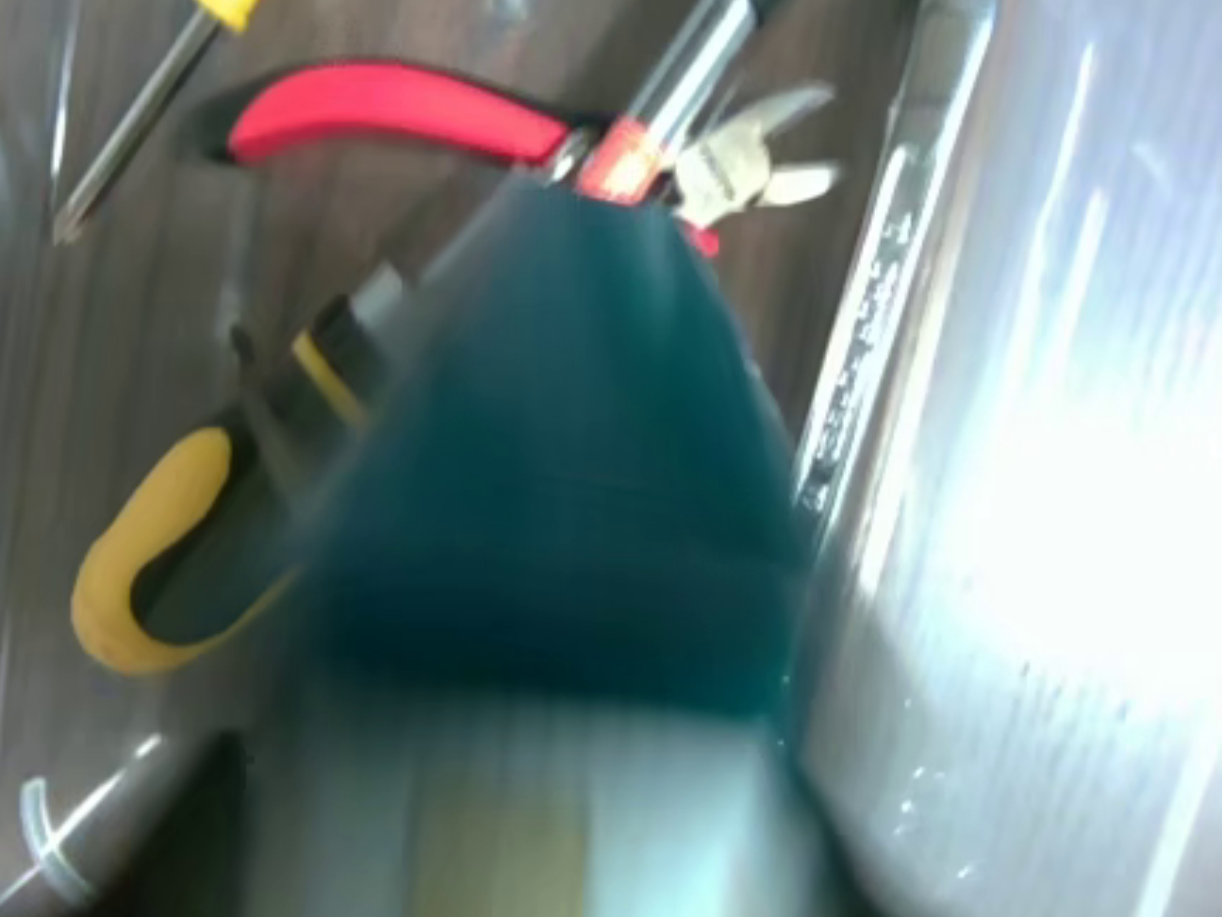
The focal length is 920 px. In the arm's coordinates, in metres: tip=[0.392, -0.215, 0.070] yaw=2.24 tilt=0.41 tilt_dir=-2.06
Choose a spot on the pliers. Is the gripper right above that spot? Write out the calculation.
Pliers: at (338, 100)
Where the gripper would land: (565, 585)
Offset right in the picture: about -0.037 m
Offset up in the picture: about 0.084 m
Picture right, in the arm's axes = (cos(yaw), sin(yaw)) = (cos(2.24), sin(2.24)) = (-0.620, 0.784)
Picture up, in the arm's axes = (-sin(yaw), cos(yaw)) = (-0.784, -0.620)
Move = offset right * picture right + offset up * picture up = -0.037 * (-0.620, 0.784) + 0.084 * (-0.784, -0.620) = (-0.043, -0.081) m
Target = tip + move = (0.392, -0.215) + (-0.043, -0.081) = (0.349, -0.296) m
Length of the move = sqrt((-0.043)^2 + (-0.081)^2) = 0.092 m
Lined up (within 0.02 m)? 0.092 >= 0.02, so no
